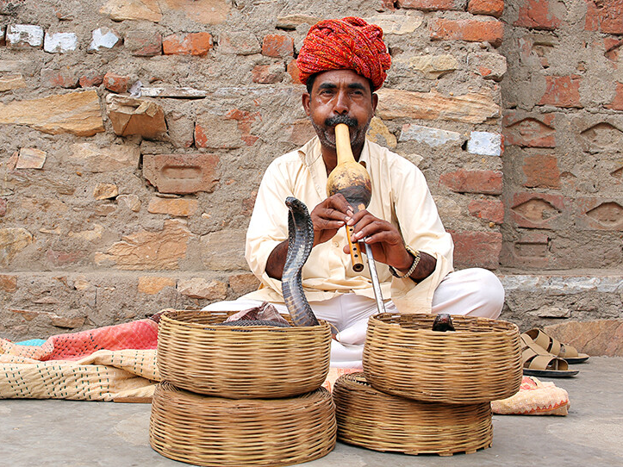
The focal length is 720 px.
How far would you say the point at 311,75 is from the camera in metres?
2.62

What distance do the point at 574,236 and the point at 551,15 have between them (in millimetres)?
1068

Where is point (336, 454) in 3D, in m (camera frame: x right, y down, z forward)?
(0.06, 0.51, 1.67)

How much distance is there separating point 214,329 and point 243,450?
269 mm

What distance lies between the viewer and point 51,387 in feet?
6.96

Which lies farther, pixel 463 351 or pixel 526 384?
pixel 526 384

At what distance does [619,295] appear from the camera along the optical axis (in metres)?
3.31

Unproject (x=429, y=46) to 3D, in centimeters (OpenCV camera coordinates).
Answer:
(52, -83, 326)

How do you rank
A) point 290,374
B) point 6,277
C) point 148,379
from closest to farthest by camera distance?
point 290,374 → point 148,379 → point 6,277

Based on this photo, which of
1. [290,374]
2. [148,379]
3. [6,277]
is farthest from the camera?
[6,277]

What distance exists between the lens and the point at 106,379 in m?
2.17

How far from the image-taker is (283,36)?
324cm

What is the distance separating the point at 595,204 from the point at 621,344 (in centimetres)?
69

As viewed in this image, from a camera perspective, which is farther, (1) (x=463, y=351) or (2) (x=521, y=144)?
(2) (x=521, y=144)

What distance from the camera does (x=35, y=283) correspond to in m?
3.08

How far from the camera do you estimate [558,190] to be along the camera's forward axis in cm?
357

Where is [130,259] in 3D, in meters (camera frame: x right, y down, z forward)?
(-0.81, 0.12, 3.20)

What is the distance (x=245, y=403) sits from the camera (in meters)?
1.56

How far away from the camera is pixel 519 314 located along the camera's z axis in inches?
128

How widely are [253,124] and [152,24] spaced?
25.0 inches

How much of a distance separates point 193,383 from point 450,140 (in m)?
2.02

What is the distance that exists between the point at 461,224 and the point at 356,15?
1.04 metres

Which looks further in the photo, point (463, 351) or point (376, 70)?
point (376, 70)
